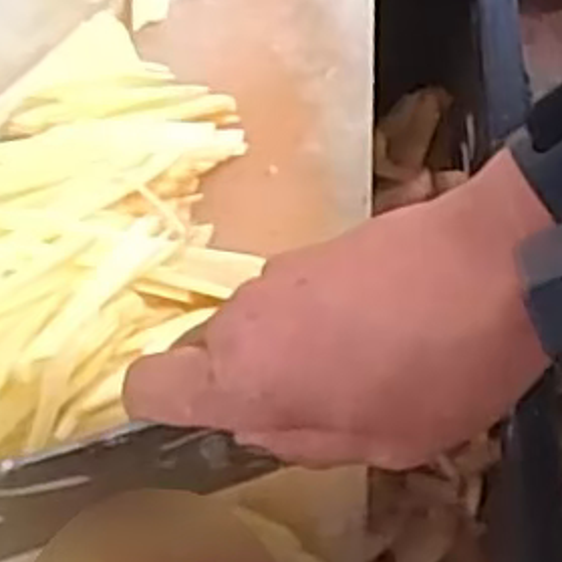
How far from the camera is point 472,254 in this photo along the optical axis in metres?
0.303

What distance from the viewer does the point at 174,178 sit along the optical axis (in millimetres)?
442

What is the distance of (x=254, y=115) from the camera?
46.4 centimetres

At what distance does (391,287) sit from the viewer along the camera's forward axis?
0.307 m

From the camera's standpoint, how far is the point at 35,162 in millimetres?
446

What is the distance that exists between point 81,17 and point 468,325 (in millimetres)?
250

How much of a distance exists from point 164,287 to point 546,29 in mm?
421

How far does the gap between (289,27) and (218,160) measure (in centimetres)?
6.5

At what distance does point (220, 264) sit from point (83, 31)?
12.0 cm

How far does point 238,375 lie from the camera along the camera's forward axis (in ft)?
1.034

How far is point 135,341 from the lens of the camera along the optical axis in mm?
420

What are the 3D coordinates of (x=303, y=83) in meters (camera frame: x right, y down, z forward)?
(0.009, -0.080, 0.466)

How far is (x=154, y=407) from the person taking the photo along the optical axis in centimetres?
33.4

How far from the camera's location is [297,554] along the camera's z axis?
40.8 cm

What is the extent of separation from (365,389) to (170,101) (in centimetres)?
18.7

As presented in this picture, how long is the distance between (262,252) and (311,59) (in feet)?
0.274

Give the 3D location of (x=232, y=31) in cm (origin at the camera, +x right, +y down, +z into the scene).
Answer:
(-2.0, -10.3, 47.7)

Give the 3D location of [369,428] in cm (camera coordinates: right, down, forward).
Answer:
(2.4, 4.0, 31.5)
